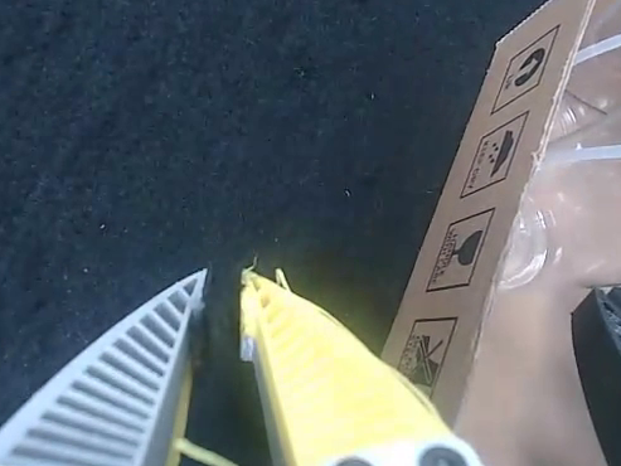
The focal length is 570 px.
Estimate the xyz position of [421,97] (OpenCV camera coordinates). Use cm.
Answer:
(3.7, -4.5, 19.1)

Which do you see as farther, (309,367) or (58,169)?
(58,169)

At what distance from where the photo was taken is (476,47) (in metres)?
0.202

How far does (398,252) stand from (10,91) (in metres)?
0.121

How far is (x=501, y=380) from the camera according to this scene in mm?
187

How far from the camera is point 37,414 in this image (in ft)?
0.292

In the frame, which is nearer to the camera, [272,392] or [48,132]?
[272,392]

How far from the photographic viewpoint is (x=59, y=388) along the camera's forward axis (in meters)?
0.095

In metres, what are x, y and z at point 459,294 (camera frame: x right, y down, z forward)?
(0.037, 0.015, 0.146)

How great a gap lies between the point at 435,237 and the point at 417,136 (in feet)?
0.116

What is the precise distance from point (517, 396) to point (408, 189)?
73 millimetres

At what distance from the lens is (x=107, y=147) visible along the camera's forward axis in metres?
0.157

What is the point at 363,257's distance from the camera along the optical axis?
0.176 m

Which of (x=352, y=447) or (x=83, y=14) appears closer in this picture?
(x=352, y=447)

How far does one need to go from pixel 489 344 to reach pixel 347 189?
0.220 feet

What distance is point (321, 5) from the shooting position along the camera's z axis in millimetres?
185

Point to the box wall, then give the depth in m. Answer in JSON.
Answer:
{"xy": [495, 185], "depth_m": 0.154}

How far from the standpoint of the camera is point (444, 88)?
0.195 meters
